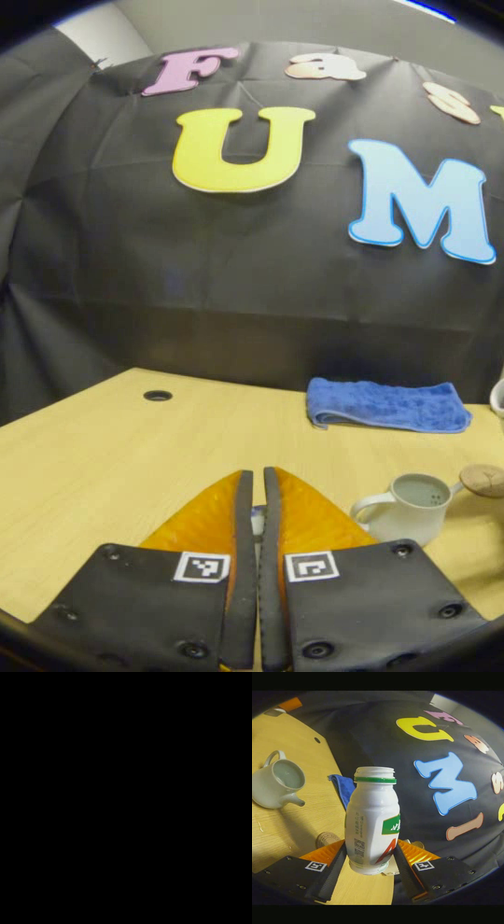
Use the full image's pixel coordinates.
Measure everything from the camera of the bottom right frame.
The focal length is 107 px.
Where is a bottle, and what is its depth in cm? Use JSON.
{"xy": [372, 823], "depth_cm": 9.2}
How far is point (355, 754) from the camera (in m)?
0.454
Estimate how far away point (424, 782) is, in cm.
42.5
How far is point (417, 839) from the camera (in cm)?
49.5
